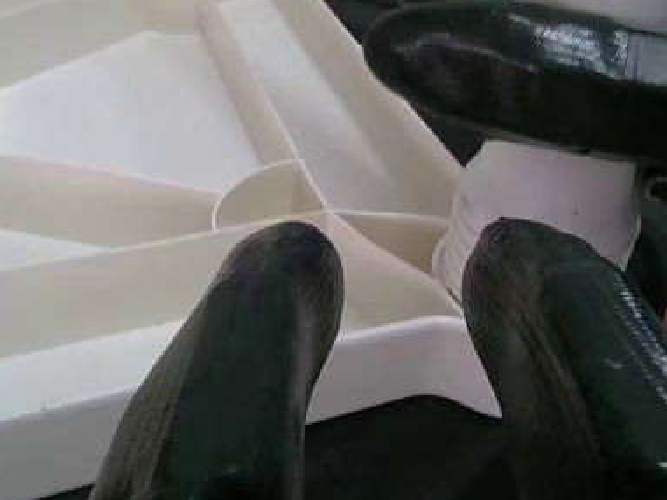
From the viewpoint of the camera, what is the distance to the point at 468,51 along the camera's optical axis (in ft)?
0.401

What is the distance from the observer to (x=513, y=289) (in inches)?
3.14

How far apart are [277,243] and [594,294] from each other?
38mm

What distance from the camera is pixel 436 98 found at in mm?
129

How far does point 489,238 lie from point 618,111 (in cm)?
4.6

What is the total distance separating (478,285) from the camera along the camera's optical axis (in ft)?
0.310

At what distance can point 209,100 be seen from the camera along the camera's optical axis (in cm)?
28.2

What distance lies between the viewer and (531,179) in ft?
0.508

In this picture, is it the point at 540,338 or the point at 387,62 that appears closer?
the point at 540,338

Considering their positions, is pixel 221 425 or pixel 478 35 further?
pixel 478 35

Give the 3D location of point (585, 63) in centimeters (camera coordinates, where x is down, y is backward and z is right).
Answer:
(-3.3, -12.1, 4.4)

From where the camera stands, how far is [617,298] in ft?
0.229

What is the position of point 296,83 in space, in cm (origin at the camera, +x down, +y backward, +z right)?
(-7.0, -29.3, -1.5)

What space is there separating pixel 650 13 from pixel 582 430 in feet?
0.328

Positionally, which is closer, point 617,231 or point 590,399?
point 590,399

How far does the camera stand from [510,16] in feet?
0.397

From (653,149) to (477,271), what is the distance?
0.057 meters

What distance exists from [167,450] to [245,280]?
0.024 m

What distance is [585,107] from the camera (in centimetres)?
12.4

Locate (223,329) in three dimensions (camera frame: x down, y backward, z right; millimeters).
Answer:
(8, -69, -11)
